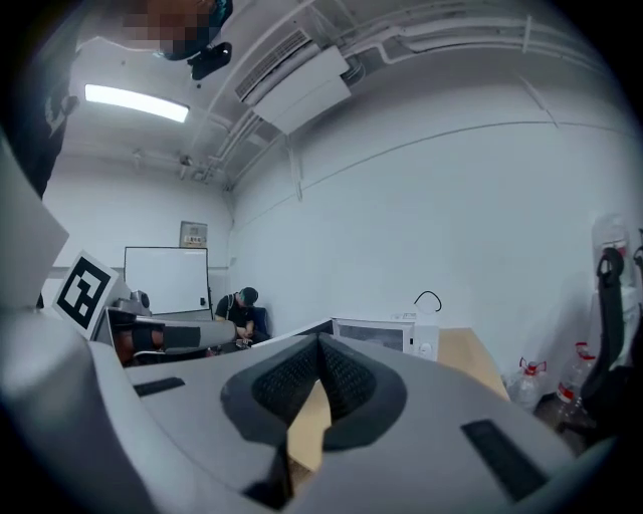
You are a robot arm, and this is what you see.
<question>Between the surface at column 281, row 258 and the surface at column 254, row 185, which is at greater depth?</question>
<answer>The surface at column 254, row 185.</answer>
<question>farther from camera: the surface at column 303, row 133 than the surface at column 399, row 150?</question>
<answer>Yes.</answer>
<question>Q: distance between the surface at column 281, row 258 and the surface at column 399, row 150 in cm?</question>
<answer>147.9 cm.</answer>
<question>Does the surface at column 405, row 179 or the surface at column 353, row 119 sit farther from the camera?</question>
<answer>The surface at column 353, row 119.</answer>
<question>Give me the range from the camera to the surface at column 411, row 324. (in cm)</question>
<answer>43.9 cm.</answer>
<question>Tell me how far it is between the surface at column 254, row 185 and the surface at column 405, row 179. (in cm)</question>
<answer>200.8 cm.</answer>
